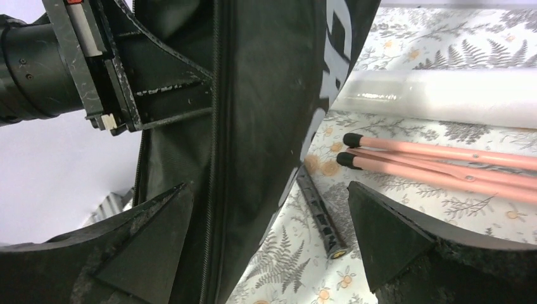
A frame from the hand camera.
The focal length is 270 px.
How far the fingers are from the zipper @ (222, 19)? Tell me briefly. Distance from the fingertips to the zipper @ (222, 19): 9.2 centimeters.
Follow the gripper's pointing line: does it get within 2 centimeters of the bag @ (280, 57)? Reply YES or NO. NO.
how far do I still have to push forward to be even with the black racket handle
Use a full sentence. Depth-wise, along the approach, the black racket handle lies in front of the fingers by 4.8 centimeters.
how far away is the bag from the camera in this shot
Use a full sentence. The photo places the bag at a depth of 15.5 centimeters.
